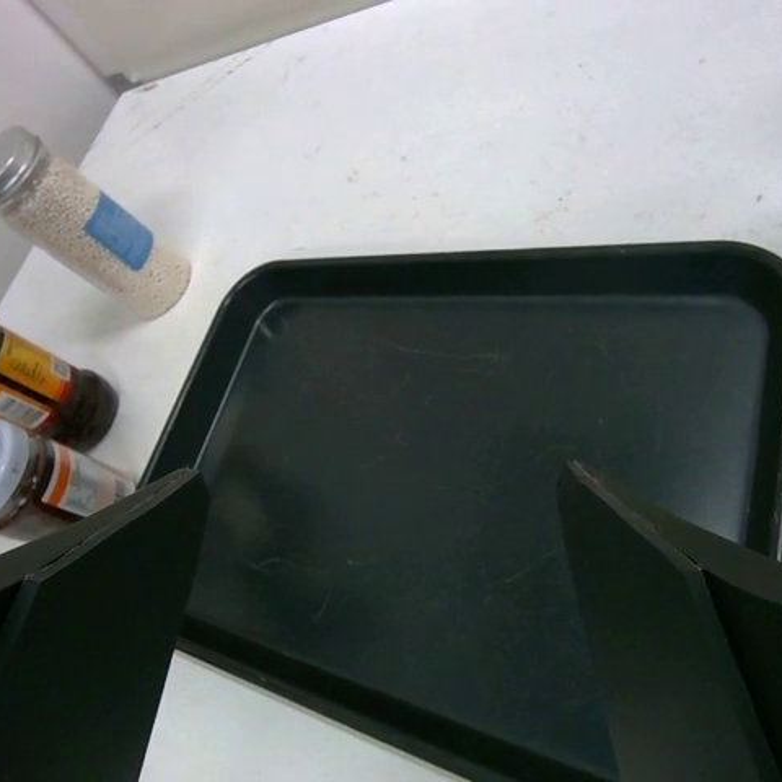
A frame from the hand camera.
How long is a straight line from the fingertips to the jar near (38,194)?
0.377 meters.
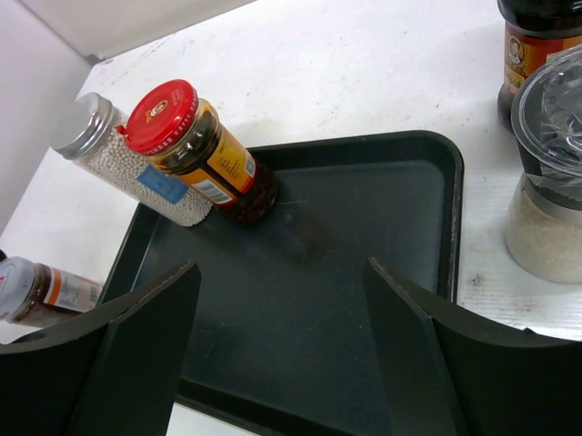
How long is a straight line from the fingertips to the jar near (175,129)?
0.148 meters.
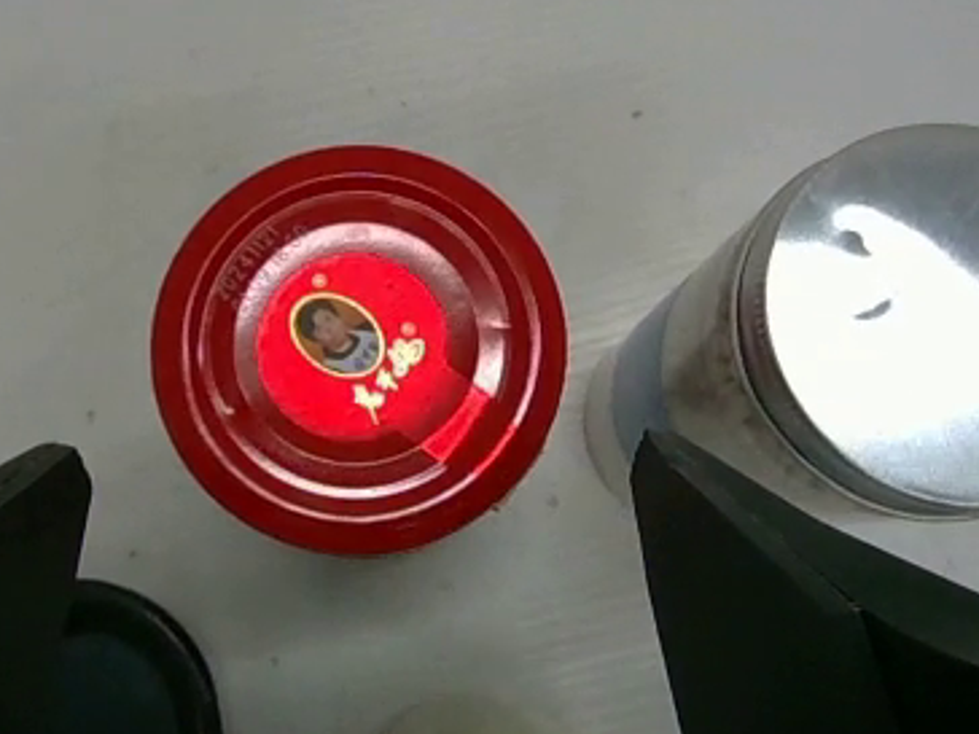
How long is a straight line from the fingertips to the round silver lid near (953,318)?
0.087 meters.
